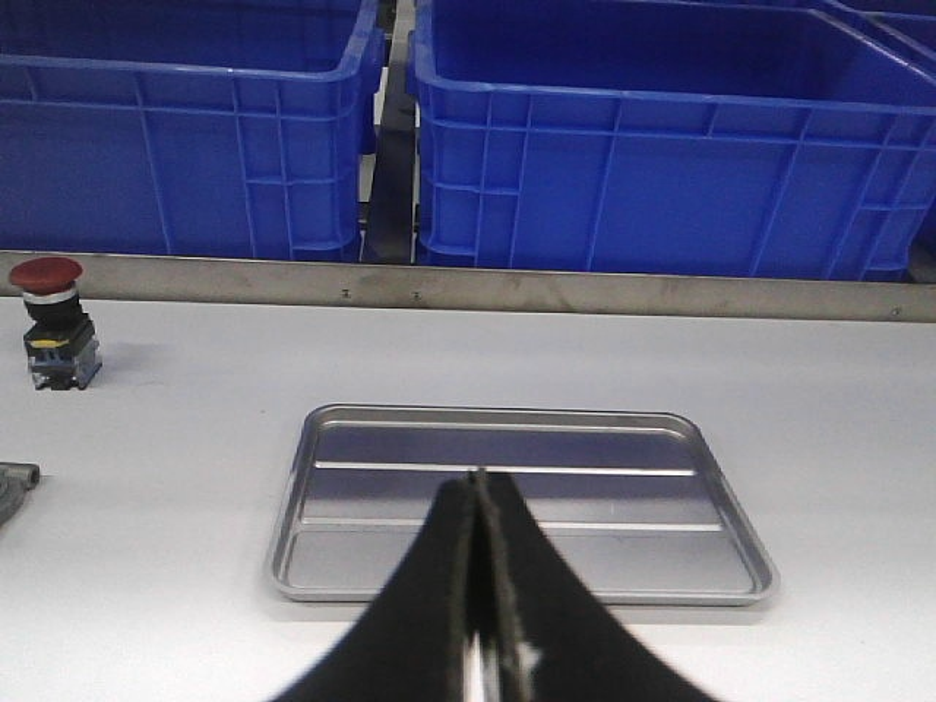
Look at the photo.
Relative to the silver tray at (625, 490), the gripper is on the left.
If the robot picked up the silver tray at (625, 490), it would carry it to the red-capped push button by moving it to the left in the frame.
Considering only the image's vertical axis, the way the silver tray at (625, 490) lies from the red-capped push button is down.
